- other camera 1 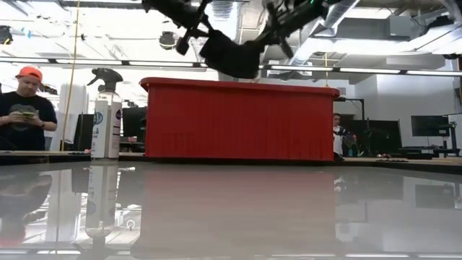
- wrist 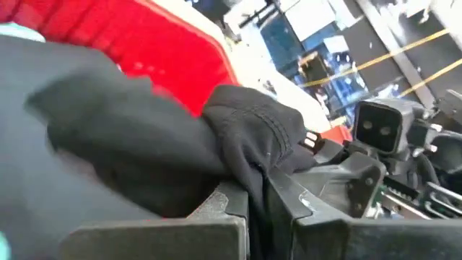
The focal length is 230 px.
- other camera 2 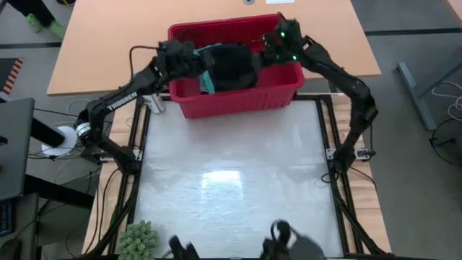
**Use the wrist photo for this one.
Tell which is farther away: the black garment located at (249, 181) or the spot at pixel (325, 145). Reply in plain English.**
The more distant is the spot at pixel (325, 145).

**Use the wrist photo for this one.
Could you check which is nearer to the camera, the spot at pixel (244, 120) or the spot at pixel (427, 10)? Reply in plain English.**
The spot at pixel (244, 120), it seems.

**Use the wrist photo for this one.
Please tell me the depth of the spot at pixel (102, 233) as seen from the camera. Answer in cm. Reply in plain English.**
It's 3.6 cm away.

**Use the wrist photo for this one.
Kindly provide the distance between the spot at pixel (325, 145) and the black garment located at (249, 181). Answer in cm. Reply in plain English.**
It comes to 18.1 cm.

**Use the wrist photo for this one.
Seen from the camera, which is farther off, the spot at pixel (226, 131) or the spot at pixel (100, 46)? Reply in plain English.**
I think the spot at pixel (100, 46).

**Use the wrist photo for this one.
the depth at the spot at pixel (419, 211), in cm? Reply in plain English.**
18.4 cm from the camera.

